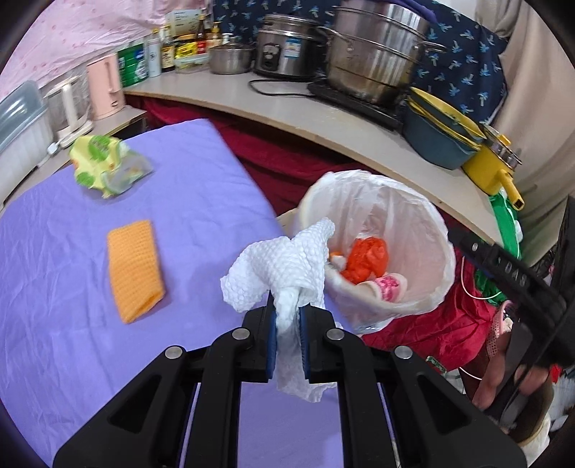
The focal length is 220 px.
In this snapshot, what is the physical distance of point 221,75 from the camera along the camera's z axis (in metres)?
0.642

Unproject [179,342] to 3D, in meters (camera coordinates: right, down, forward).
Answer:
(-0.112, 0.111, 0.186)

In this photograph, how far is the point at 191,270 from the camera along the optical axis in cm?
23.9

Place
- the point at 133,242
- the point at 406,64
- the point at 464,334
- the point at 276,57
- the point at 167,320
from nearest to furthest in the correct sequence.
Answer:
1. the point at 167,320
2. the point at 133,242
3. the point at 406,64
4. the point at 464,334
5. the point at 276,57

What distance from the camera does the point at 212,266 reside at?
0.248 meters

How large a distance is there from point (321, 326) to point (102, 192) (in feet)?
1.335

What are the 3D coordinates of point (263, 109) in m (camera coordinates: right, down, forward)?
(-0.058, -0.289, 0.456)

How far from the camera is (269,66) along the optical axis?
1.989 feet

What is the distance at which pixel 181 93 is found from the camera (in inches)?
19.83

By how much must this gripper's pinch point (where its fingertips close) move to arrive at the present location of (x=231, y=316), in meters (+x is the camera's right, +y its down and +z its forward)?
(-0.059, 0.053, 0.086)

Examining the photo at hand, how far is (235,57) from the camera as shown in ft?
1.999

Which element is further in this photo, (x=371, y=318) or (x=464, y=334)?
(x=464, y=334)

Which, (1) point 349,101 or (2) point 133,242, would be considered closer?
(2) point 133,242

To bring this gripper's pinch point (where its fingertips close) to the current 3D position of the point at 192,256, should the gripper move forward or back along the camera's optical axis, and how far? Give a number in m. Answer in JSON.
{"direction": "forward", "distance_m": 0.119}

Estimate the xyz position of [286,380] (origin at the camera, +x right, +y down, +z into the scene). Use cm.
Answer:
(-0.1, 8.4, 10.7)

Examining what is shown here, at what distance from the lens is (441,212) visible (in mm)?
407

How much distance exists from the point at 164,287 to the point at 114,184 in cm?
18.8

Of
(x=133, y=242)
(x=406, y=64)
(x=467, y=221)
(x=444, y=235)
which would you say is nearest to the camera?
(x=133, y=242)

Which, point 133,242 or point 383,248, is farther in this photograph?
point 383,248

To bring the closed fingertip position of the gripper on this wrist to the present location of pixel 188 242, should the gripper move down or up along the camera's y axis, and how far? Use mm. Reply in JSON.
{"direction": "up", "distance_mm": 23}

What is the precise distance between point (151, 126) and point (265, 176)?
1.564 feet

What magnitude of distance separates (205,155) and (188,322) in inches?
11.67

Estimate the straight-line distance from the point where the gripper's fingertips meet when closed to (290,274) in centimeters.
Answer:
2.0

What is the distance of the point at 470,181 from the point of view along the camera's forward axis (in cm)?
46.4

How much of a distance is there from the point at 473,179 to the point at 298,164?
51.8 cm

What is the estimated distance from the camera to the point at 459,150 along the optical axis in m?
0.377

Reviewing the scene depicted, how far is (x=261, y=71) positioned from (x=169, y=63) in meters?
0.489
